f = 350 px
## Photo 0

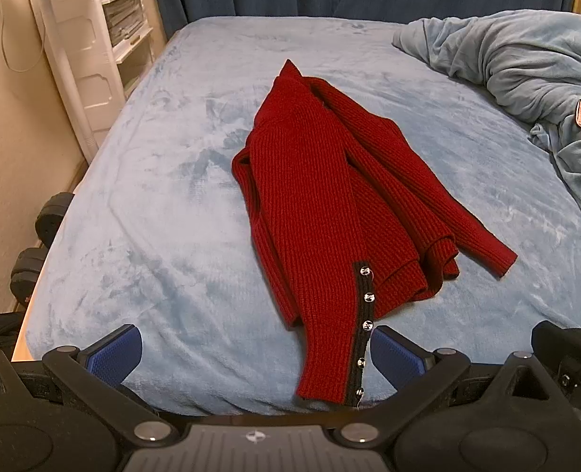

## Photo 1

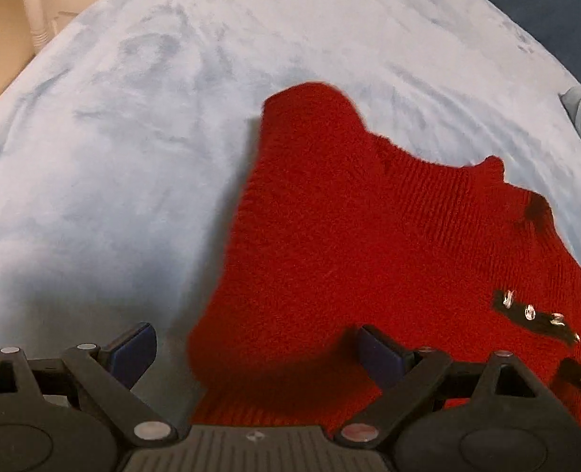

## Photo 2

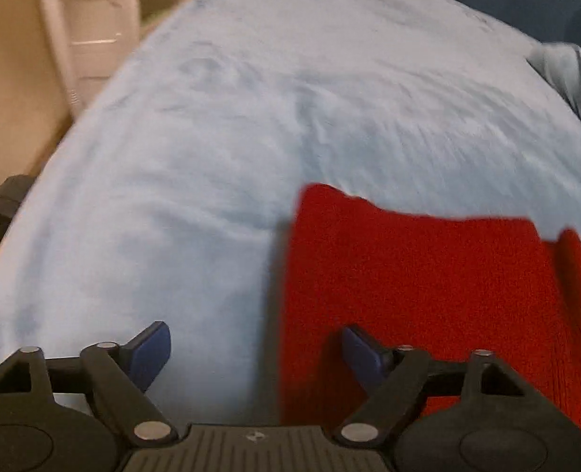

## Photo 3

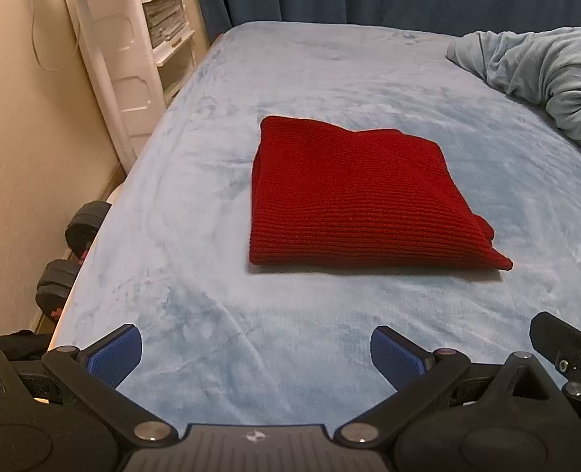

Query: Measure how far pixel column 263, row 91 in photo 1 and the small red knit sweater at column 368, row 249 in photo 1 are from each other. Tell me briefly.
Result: Roughly 6.3 inches in a straight line.
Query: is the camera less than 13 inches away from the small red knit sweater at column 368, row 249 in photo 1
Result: Yes
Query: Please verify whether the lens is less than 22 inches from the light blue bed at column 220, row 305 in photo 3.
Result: Yes
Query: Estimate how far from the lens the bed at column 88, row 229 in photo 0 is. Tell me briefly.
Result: Maybe 14.4 inches.
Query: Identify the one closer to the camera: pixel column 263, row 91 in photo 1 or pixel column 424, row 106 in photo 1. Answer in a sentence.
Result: I'd say pixel column 263, row 91 in photo 1.
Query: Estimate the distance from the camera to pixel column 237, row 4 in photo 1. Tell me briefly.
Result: Roughly 12.3 inches from the viewpoint.
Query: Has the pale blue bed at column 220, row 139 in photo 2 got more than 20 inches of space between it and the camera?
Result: No
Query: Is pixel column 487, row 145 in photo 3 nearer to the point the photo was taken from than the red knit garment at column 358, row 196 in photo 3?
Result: No
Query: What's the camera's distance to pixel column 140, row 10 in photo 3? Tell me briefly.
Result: Around 33.5 inches.
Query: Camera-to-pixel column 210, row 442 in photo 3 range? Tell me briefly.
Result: Looks like 2.2 inches.
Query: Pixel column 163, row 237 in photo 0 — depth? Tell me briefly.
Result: Looks like 14.2 inches.
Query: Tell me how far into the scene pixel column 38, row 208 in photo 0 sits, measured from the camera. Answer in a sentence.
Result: Pixel column 38, row 208 in photo 0 sits about 36.6 inches away.
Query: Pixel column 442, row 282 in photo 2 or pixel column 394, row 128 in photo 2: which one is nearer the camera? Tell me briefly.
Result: Closer: pixel column 442, row 282 in photo 2
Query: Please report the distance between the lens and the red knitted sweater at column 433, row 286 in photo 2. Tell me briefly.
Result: 8.5 inches, roughly.
